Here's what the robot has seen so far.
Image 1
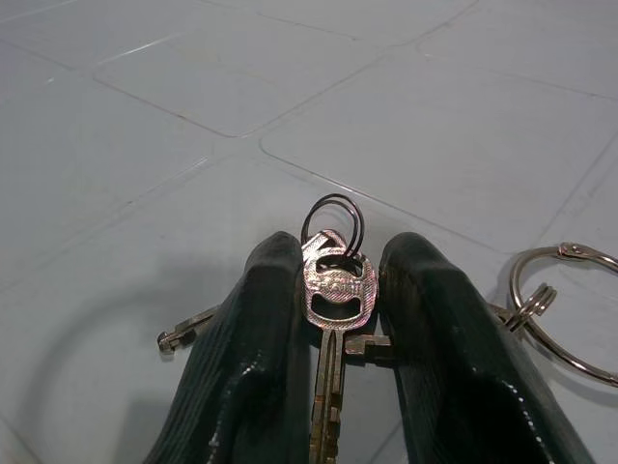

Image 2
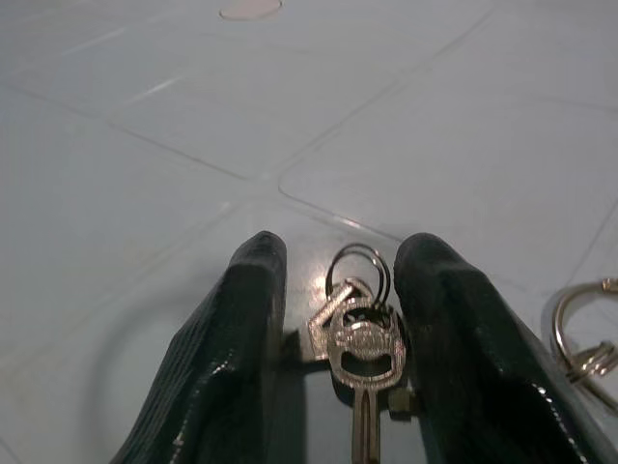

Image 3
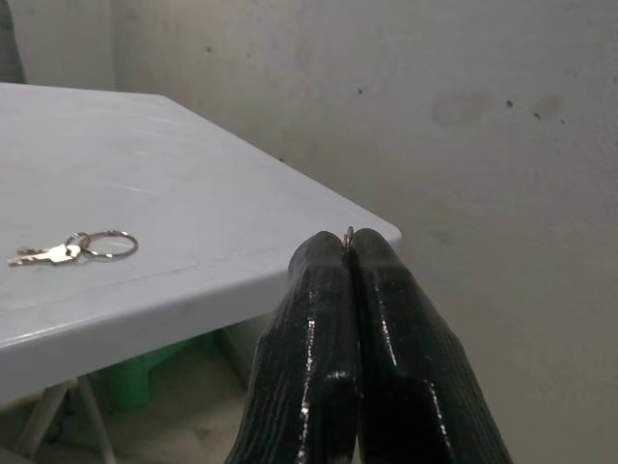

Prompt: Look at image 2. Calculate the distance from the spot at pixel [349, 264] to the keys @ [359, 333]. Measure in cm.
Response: 2.3

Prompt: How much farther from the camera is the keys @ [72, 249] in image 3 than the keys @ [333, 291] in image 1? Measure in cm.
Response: 16.3

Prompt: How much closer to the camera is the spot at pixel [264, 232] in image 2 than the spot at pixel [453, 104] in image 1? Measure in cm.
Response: 5.0

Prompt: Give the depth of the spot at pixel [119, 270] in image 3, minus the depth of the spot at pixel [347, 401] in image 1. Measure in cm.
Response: 16.7

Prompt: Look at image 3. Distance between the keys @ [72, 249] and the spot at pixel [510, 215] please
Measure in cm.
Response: 42.8

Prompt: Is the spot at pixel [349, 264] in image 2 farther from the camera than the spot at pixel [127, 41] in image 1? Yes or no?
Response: No.

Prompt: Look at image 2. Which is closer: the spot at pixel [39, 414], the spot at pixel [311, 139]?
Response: spot at pixel [39, 414]

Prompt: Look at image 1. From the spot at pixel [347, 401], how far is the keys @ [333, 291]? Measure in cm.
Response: 2.9

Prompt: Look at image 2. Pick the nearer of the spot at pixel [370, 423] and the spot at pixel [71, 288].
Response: spot at pixel [370, 423]

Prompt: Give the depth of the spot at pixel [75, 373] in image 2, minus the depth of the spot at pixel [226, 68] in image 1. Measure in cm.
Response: -9.2

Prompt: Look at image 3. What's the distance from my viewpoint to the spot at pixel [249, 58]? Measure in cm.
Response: 83.7

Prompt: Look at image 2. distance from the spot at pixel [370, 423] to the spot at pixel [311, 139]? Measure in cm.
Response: 11.4

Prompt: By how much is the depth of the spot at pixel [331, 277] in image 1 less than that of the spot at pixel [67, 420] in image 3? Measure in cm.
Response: 71.1

